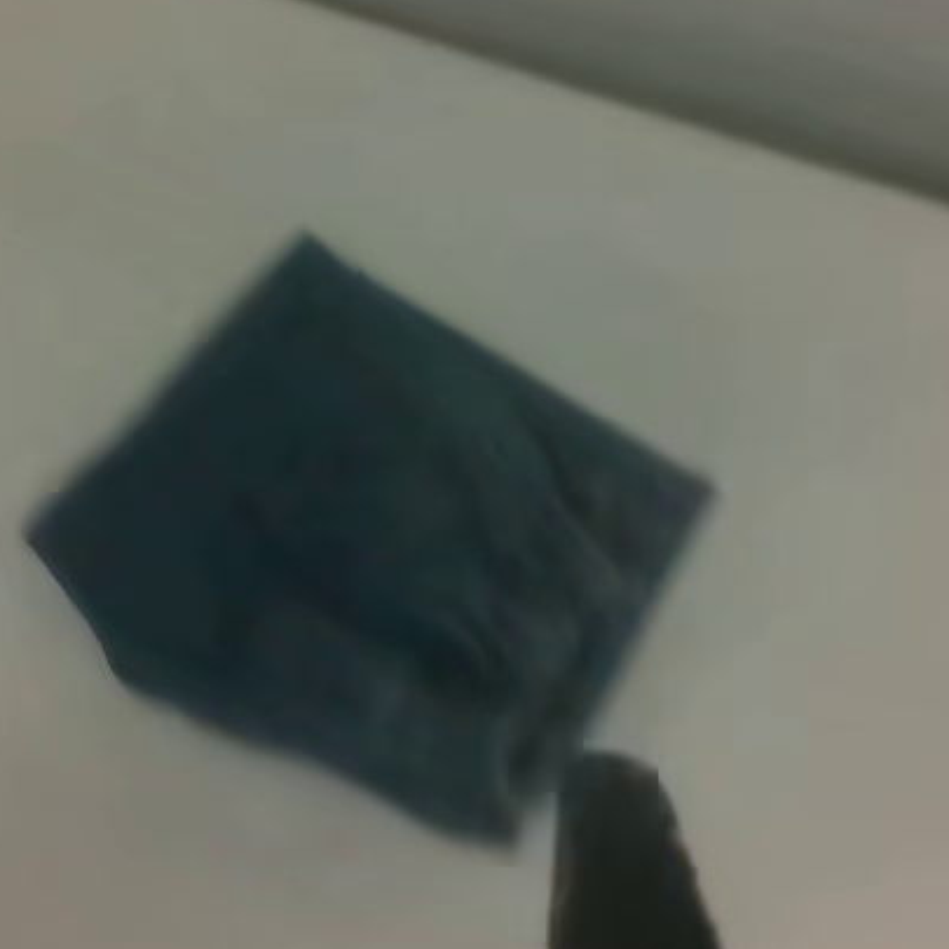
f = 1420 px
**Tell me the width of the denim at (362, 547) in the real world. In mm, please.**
254

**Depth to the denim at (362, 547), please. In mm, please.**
656

